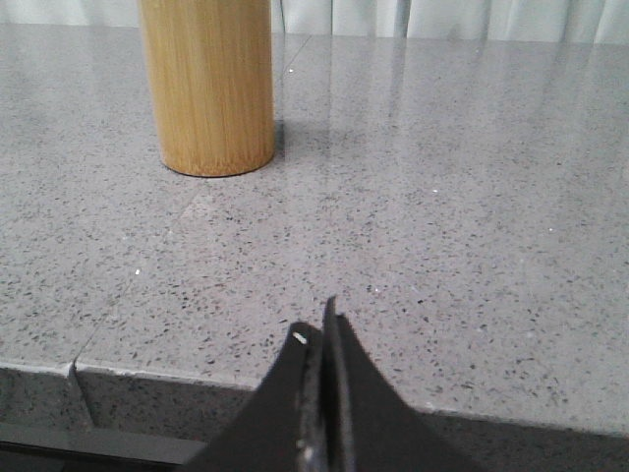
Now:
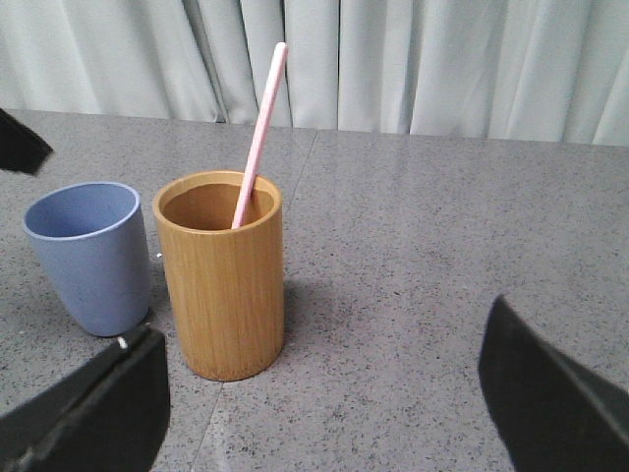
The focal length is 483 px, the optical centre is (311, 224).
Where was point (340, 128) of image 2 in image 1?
[334, 33]
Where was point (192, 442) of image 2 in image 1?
[170, 214]
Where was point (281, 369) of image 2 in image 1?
[270, 171]
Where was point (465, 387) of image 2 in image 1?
[469, 181]
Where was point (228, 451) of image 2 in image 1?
[211, 220]
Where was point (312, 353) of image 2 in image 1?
[303, 161]
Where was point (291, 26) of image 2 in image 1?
out of view
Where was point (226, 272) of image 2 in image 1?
[207, 15]
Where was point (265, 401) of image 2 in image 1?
[253, 190]
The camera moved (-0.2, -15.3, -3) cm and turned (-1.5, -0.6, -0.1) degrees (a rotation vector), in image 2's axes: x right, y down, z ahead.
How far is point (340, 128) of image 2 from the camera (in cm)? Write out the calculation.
Same point in image 1: (334, 33)
Lens distortion: small
Corrected for the turn = (334, 33) rotated by (1.5, 0.6, 0.1) degrees = (340, 18)
Parallax in y = 18 − 128 = -110 px
Pixels from centre = 18 − 224 = -206 px
Depth = (focal length × move down − pixels from centre × move ahead) / parallax = (483 × (-15.3) − (-206) × (-3)) / (-110) = (-7389.9 − 618) / (-110) = -8007.9 / (-110) = 72.8 cm
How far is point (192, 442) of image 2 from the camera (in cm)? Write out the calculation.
Same point in image 1: (170, 214)
Lens distortion: small
Corrected for the turn = (170, 214) rotated by (1.5, 0.6, 0.1) degrees = (175, 201)
Parallax in y = 201 − 442 = -241 px
Pixels from centre = 201 − 224 = -23 px
Depth = (focal length × move down − pixels from centre × move ahead) / parallax = (483 × (-15.3) − (-23) × (-3)) / (-241) = (-7389.9 − 69) / (-241) = -7458.9 / (-241) = 30.9 cm
